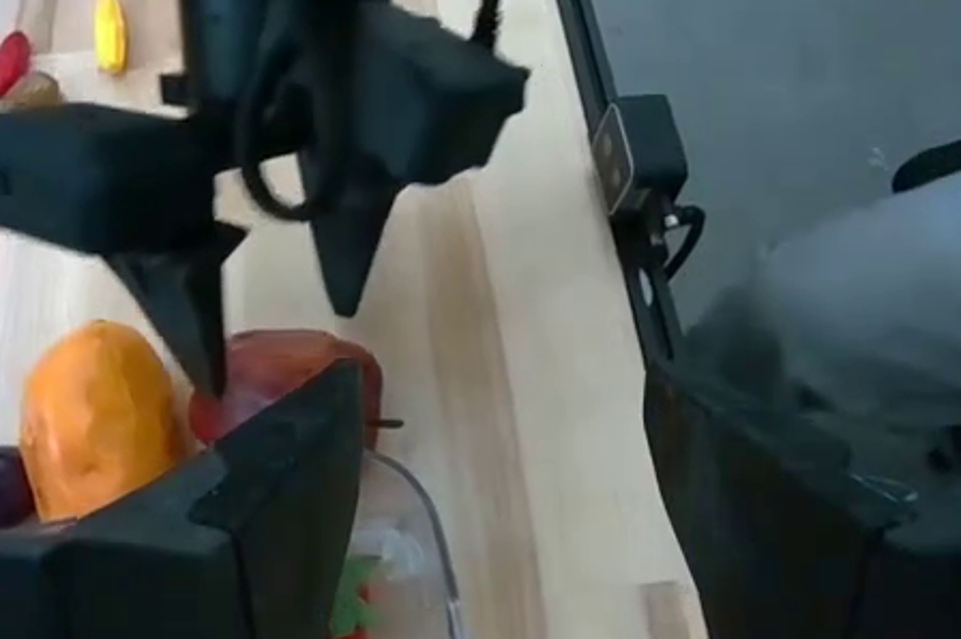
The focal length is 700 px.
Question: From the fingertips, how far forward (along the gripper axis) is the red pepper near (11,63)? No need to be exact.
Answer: approximately 0.31 m

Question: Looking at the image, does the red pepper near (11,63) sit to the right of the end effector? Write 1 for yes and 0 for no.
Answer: 0

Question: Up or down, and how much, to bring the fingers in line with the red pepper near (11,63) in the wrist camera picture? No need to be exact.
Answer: up 0.03 m

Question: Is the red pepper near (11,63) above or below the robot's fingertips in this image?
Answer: above

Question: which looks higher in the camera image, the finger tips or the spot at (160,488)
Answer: the finger tips

